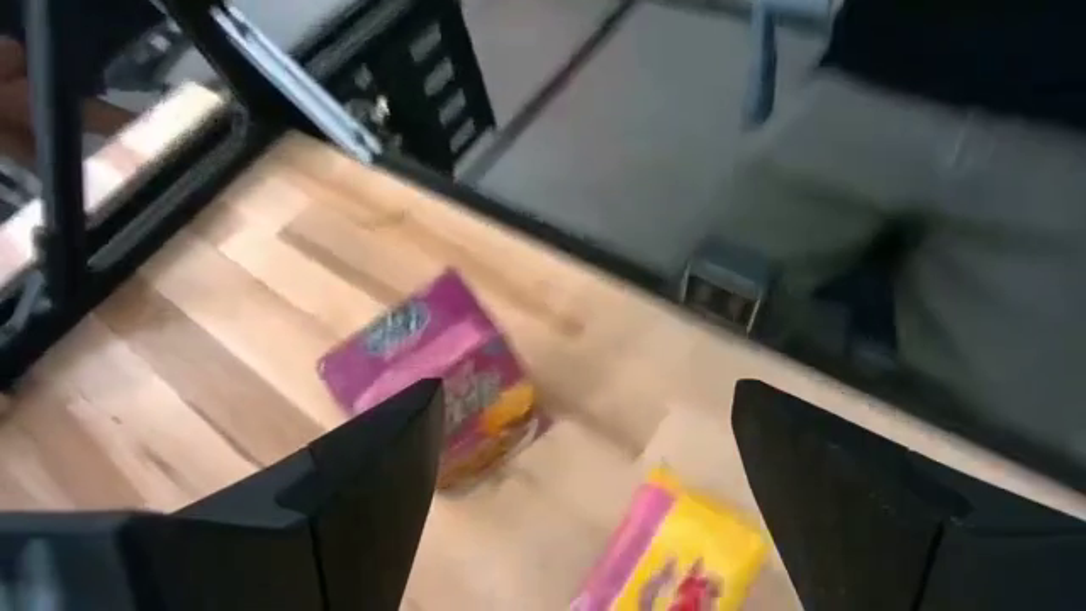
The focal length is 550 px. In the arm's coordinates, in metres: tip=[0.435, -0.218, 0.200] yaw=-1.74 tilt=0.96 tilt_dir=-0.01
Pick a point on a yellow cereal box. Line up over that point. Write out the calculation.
Yellow cereal box: pixel (679, 552)
Where the gripper would land: (637, 512)
Gap right in the picture ≈ 0.012 m
Gap up in the picture ≈ -0.013 m
Picture right, in the arm's axes = (cos(yaw), sin(yaw)) = (cos(-1.74), sin(-1.74)) = (-0.168, -0.986)
Picture up, in the arm's axes = (-sin(yaw), cos(yaw)) = (0.986, -0.168)
Move = gap right × picture right + gap up × picture up = 0.012 × (-0.168, -0.986) + (-0.013) × (0.986, -0.168) = (-0.015, -0.010) m
New position = tip + move = (0.435, -0.218) + (-0.015, -0.010) = (0.420, -0.228) m
Length of the move = √((-0.015)² + (-0.010)²) = 0.018 m
Lined up before moving (within 0.02 m)? 0.018 < 0.02, so yes
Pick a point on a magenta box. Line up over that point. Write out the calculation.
Magenta box: pixel (450, 330)
Where the gripper would land: (637, 512)
Gap right in the picture ≈ -0.067 m
Gap up in the picture ≈ 0.072 m
Picture right, in the arm's axes = (cos(yaw), sin(yaw)) = (cos(-1.74), sin(-1.74)) = (-0.168, -0.986)
Picture up, in the arm's axes = (-sin(yaw), cos(yaw)) = (0.986, -0.168)
Move = gap right × picture right + gap up × picture up = -0.067 × (-0.168, -0.986) + 0.072 × (0.986, -0.168) = (0.082, 0.054) m
New position = tip + move = (0.435, -0.218) + (0.082, 0.054) = (0.517, -0.164) m
Length of the move = √(0.082² + 0.054²) = 0.098 m
Lined up before moving (within 0.02 m)? 0.098 ≥ 0.02, so no
